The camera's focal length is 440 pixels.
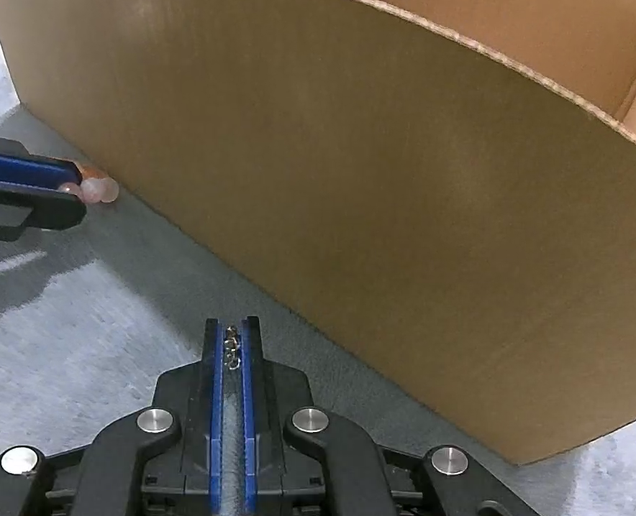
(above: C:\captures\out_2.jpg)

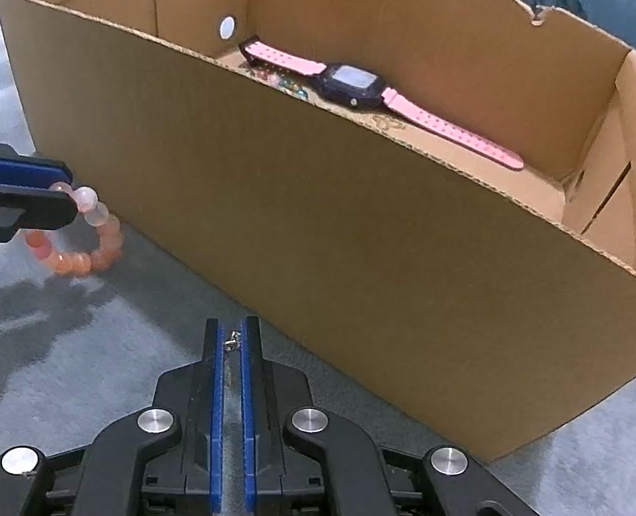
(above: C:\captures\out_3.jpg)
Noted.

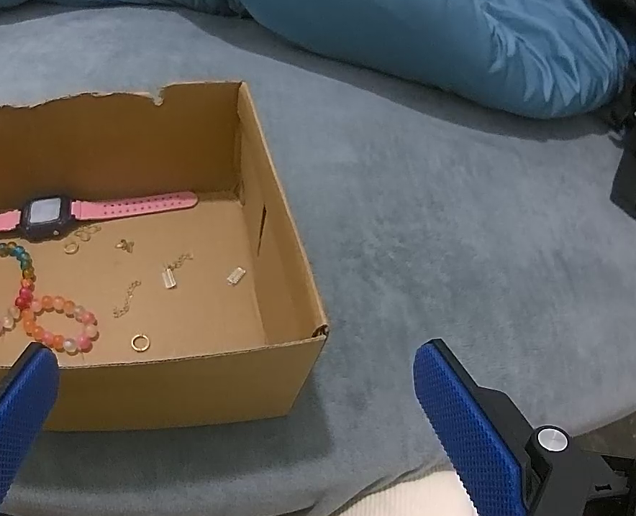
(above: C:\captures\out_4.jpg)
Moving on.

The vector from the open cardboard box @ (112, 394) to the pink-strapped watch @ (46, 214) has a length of 8.2 inches.
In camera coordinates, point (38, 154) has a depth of 11.8 inches.
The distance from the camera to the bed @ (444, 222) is 16.4 inches.
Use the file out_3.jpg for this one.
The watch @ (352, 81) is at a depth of 11.5 inches.
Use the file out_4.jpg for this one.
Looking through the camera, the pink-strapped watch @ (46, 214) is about 12.5 inches away.
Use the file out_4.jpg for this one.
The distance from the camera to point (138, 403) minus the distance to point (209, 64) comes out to -12.5 inches.
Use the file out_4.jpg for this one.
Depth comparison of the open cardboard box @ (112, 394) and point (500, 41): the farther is point (500, 41).
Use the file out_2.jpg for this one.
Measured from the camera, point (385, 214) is 3.5 inches away.
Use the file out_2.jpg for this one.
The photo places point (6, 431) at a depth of 4.3 inches.
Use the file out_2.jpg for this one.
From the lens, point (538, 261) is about 2.9 inches away.
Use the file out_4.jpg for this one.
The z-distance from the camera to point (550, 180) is 19.2 inches.
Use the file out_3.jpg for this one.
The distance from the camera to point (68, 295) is 6.8 inches.
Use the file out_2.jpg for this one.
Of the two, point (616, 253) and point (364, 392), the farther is point (364, 392).
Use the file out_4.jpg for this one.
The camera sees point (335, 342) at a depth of 12.5 inches.
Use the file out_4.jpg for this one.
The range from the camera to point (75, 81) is 18.2 inches.
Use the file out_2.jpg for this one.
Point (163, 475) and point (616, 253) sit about 3.4 inches from each other.
